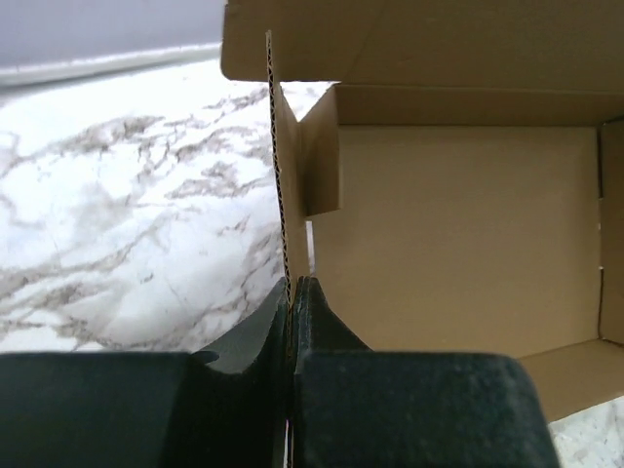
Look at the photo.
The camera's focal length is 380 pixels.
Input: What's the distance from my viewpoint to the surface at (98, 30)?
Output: 15.4 inches
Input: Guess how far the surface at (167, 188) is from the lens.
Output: 13.3 inches
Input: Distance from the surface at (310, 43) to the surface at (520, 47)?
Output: 3.5 inches
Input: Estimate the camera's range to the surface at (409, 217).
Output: 10.0 inches
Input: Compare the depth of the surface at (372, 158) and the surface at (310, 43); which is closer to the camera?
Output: the surface at (310, 43)
